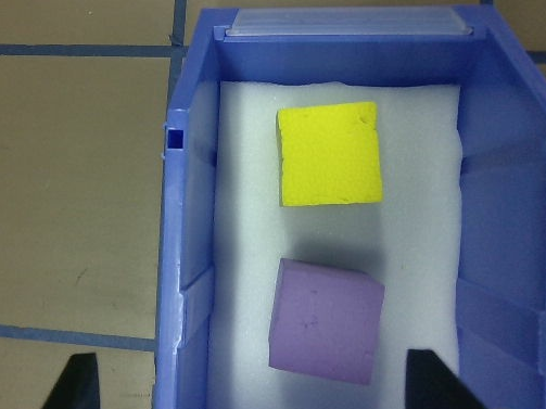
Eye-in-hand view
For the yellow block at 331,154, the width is 6 cm.
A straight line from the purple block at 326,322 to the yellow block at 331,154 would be 10 cm long.
